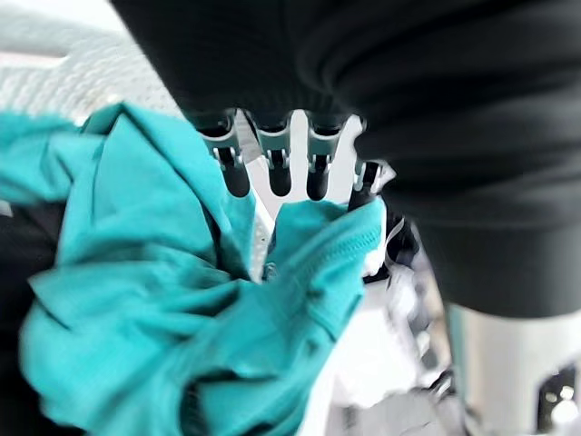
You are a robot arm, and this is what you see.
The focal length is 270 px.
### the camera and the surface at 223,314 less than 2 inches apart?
nope

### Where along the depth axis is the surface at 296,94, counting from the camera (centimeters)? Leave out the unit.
7.7

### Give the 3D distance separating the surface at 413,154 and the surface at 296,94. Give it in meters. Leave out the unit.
0.038

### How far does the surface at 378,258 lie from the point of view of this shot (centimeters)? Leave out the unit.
15.8

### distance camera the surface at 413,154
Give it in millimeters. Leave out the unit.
58

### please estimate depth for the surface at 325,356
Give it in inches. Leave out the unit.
5.5

